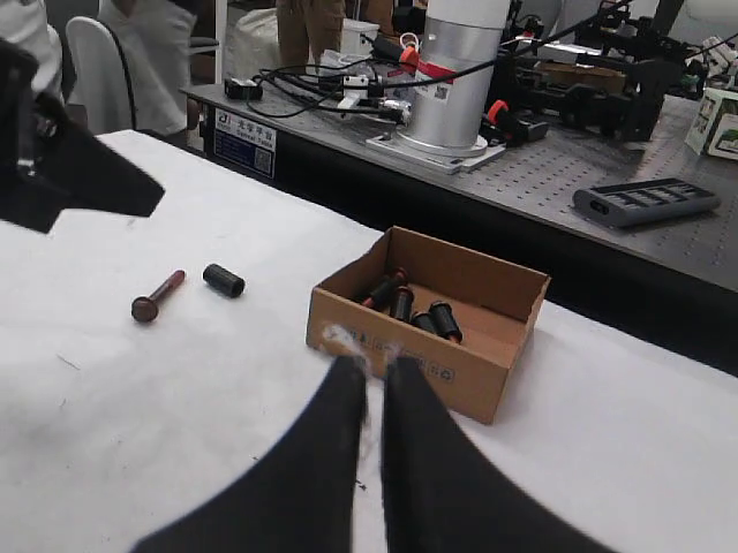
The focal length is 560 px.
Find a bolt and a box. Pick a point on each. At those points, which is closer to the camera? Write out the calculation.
Bolt: at (144, 308), depth ≈ 41.7 cm
Box: at (713, 133), depth ≈ 89.3 cm
Compare the depths: 41.7 < 89.3
Closer to the camera: bolt
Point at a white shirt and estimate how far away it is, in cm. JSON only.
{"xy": [16, 25], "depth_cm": 83.2}
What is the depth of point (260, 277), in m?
0.505
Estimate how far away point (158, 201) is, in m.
0.323
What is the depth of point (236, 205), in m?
0.630
